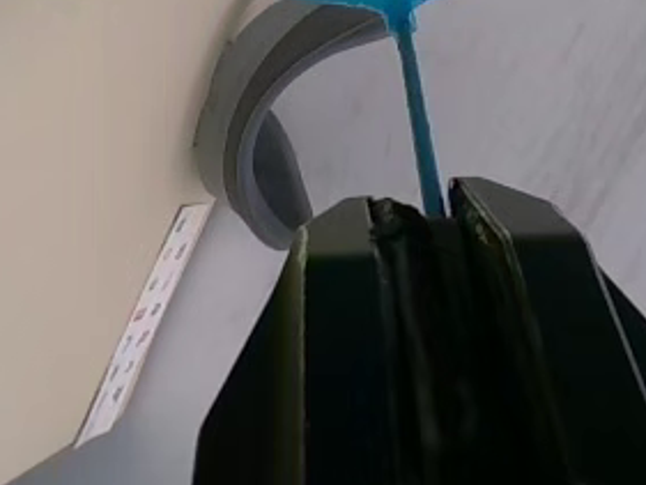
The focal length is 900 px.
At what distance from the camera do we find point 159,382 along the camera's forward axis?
0.770m

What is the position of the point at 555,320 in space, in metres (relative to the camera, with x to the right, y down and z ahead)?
(0.017, 0.006, 0.066)

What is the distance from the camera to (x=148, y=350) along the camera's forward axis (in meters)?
0.755

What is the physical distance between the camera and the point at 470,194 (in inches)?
3.64

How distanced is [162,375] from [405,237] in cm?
70.9

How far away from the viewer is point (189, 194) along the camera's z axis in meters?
0.609

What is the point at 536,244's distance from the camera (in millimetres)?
72

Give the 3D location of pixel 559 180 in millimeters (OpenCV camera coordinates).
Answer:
(173, -46, 653)

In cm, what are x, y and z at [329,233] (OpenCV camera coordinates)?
(0.1, -0.1, 8.1)

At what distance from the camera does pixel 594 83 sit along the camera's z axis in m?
0.630

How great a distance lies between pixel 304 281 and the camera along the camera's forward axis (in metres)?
0.071

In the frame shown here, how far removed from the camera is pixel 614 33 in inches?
24.35

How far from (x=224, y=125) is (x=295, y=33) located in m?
0.071

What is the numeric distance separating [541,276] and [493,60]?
1.941 ft

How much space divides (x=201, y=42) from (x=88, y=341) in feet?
0.722

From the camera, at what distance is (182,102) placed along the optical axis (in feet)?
1.680

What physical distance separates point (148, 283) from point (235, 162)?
137 mm
